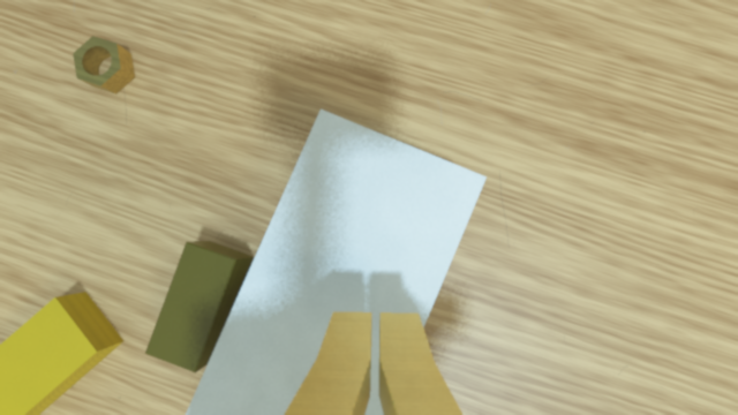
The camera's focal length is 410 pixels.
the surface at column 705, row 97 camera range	17.0cm
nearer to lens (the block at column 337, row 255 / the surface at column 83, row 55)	The block at column 337, row 255
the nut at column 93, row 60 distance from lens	17.9cm
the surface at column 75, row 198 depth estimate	18.0cm
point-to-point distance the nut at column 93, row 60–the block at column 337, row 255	14.4cm
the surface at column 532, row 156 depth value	17.1cm
